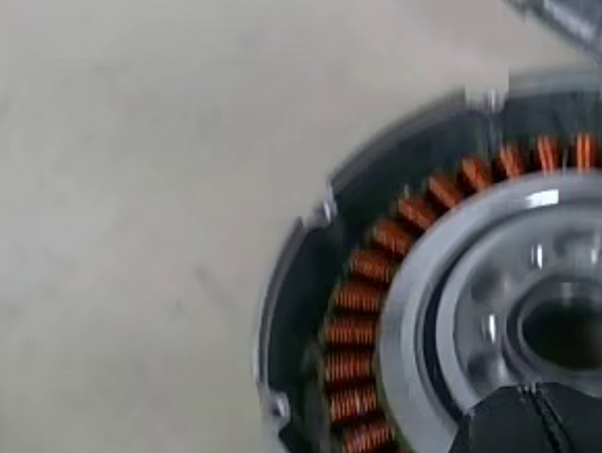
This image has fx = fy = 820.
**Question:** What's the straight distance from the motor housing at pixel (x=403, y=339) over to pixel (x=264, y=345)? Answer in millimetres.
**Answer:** Approximately 20 millimetres.

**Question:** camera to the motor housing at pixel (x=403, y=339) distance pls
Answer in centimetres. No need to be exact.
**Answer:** Approximately 12 centimetres.

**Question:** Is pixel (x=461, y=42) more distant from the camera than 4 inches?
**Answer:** Yes.

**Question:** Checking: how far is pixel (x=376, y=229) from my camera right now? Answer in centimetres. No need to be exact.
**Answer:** Approximately 14 centimetres.

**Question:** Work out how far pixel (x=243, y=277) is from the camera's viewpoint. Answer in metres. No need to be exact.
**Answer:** Approximately 0.17 metres.

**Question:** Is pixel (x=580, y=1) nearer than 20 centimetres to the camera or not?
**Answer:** Yes.

